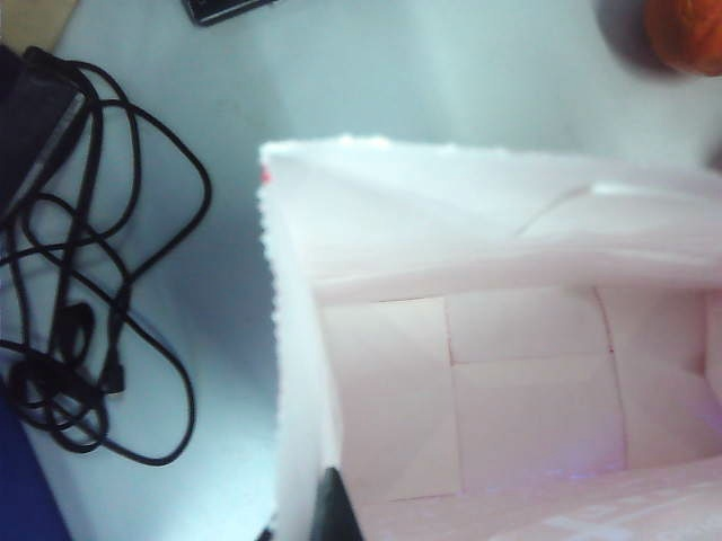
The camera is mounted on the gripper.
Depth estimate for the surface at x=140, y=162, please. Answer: About 34.7 cm.
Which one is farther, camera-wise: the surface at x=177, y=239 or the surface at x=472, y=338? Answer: The farther one is the surface at x=177, y=239.
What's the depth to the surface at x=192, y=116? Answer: Its depth is about 34.3 cm.
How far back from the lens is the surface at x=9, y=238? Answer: 35.0 cm from the camera.
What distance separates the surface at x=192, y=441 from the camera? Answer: Roughly 36.1 cm from the viewpoint.
